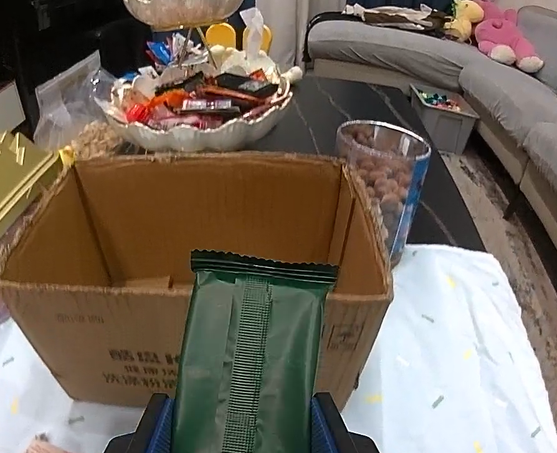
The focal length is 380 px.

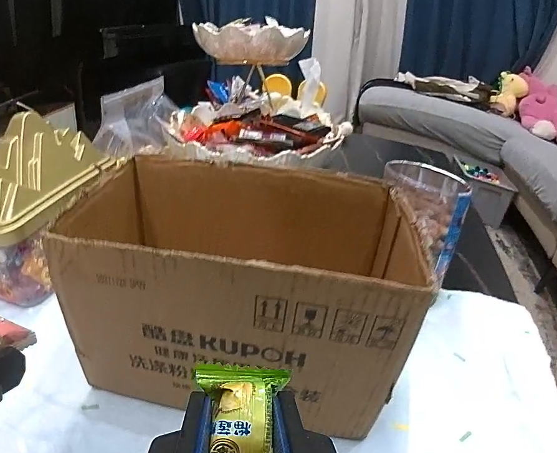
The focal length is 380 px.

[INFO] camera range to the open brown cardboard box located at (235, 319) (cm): 20.7
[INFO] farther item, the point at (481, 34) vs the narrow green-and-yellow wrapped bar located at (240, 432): point at (481, 34)
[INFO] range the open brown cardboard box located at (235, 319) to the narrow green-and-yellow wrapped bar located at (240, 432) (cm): 11.0
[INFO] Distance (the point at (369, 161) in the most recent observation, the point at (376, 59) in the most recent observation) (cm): 191.6
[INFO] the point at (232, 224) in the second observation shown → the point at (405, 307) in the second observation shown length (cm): 19.4
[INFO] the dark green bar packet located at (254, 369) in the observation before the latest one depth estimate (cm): 11.3
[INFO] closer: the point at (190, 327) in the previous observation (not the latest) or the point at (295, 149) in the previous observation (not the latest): point at (190, 327) in the previous observation (not the latest)
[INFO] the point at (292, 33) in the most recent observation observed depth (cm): 56.3
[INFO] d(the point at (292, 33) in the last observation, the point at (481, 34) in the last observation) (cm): 232.1
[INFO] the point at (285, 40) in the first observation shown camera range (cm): 233.2
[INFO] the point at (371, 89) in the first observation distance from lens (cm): 96.7
